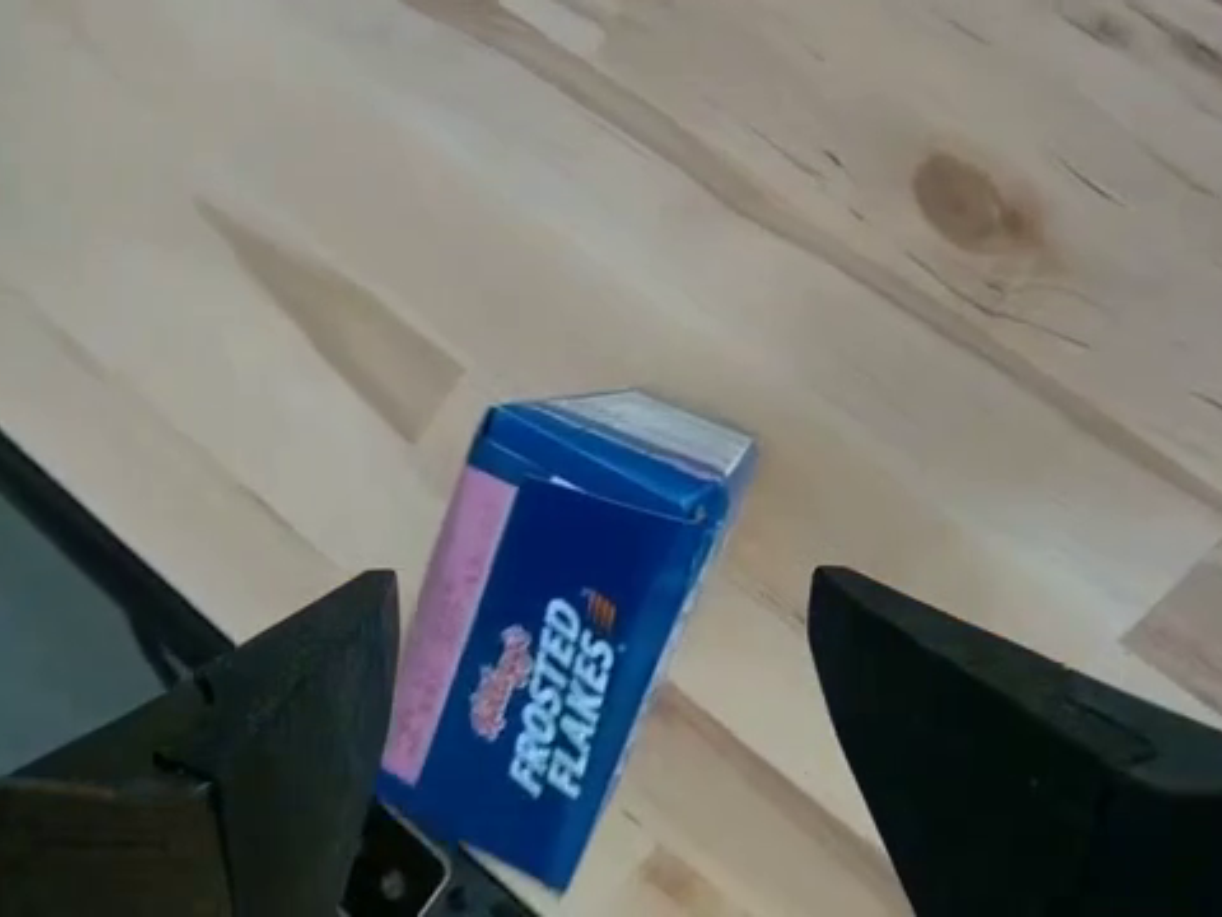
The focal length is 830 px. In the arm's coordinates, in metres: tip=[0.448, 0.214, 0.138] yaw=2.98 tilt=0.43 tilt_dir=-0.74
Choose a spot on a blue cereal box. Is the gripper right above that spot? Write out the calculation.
Blue cereal box: pixel (602, 482)
Spot straight below the gripper: (640, 572)
Offset right in the picture ≈ -0.007 m
Offset up in the picture ≈ 0.012 m
Picture right, in the arm's axes = (cos(yaw), sin(yaw)) = (cos(2.98), sin(2.98)) = (-0.987, 0.161)
Picture up, in the arm's axes = (-sin(yaw), cos(yaw)) = (-0.161, -0.987)
Move = offset right × picture right + offset up × picture up = -0.007 × (-0.987, 0.161) + 0.012 × (-0.161, -0.987) = (0.005, -0.013) m
Goal = tip + move = (0.448, 0.214) + (0.005, -0.013) = (0.453, 0.201) m
Distance to move = √(0.005² + (-0.013)²) = 0.014 m
Lined up (within 0.02 m)? 0.014 < 0.02, so yes
